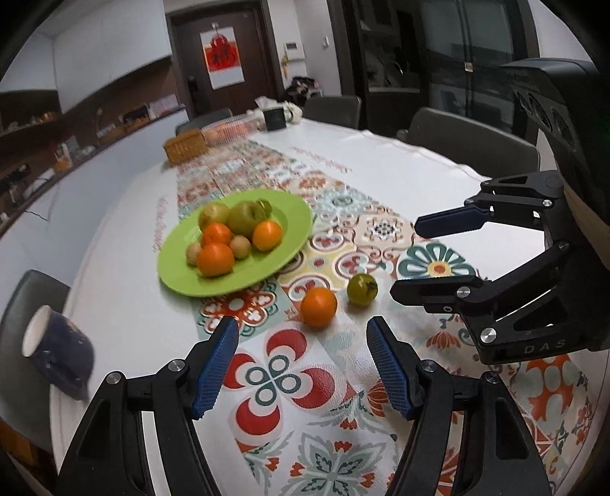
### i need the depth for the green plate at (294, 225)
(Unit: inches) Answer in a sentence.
In camera coordinates, the green plate at (294, 225) has a depth of 11.5 in.

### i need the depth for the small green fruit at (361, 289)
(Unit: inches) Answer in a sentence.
In camera coordinates, the small green fruit at (361, 289) has a depth of 7.7 in.

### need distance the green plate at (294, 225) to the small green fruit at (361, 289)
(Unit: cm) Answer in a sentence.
The estimated distance from the small green fruit at (361, 289) to the green plate at (294, 225) is 13.3 cm.

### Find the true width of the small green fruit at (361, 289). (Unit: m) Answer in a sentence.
The small green fruit at (361, 289) has a width of 0.028 m.

